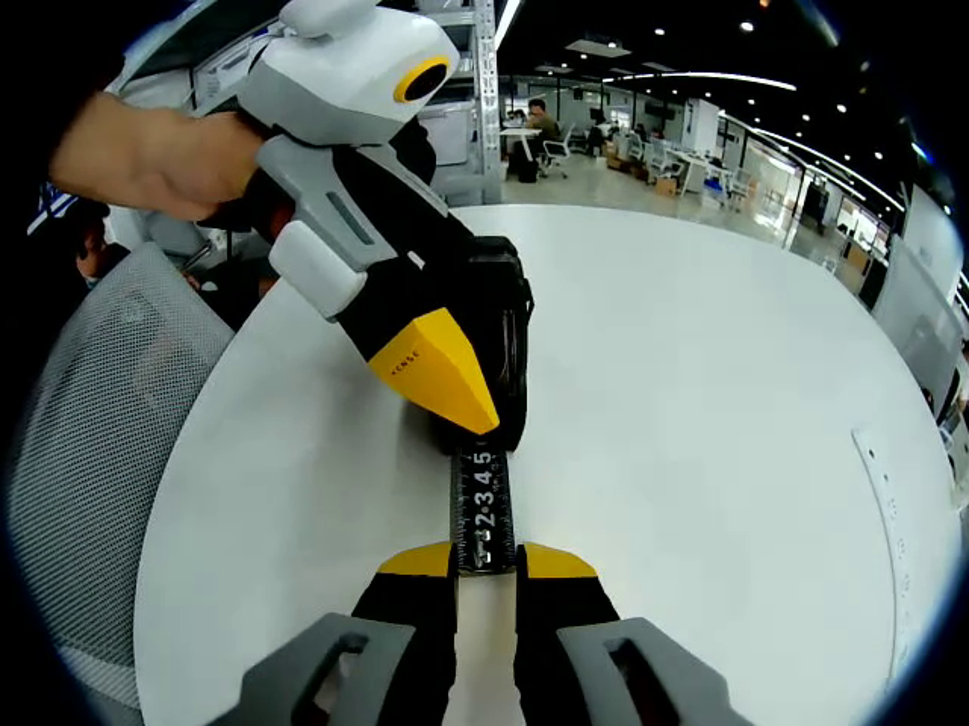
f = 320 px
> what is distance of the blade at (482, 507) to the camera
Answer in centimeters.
It's 12.0 centimeters away.
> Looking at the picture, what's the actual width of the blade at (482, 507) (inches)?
I'd put it at 0.8 inches.
